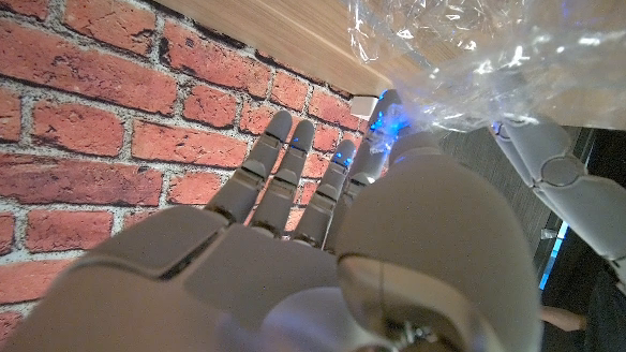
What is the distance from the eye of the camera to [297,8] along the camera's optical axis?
26.3 cm

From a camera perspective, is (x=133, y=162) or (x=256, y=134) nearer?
(x=133, y=162)

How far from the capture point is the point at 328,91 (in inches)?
22.87

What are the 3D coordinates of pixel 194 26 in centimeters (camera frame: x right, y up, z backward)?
(-18.4, 21.6, -38.8)

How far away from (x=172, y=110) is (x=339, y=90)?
1.218 feet

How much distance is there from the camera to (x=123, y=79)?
34.9 cm

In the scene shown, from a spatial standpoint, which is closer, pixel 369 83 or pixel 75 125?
pixel 75 125

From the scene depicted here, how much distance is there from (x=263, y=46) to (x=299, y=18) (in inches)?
6.22

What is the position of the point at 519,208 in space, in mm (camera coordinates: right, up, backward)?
(1202, -177, -1338)

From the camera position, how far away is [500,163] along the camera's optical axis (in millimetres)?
1435

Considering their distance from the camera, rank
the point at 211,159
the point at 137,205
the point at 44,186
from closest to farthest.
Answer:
the point at 44,186, the point at 137,205, the point at 211,159

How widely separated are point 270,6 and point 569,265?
5.603ft

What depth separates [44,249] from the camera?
33.9cm

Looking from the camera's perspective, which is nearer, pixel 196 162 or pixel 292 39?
pixel 292 39

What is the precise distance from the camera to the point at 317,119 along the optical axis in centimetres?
58.3

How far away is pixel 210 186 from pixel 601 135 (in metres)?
1.73

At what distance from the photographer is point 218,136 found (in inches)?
17.58

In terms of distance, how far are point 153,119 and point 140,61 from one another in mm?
75

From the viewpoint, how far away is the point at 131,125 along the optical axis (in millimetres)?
365

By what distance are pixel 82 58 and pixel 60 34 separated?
0.03 metres

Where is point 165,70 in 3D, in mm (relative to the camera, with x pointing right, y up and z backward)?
(-224, 148, -377)

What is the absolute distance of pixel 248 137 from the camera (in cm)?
48.3

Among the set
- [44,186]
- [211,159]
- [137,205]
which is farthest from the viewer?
[211,159]
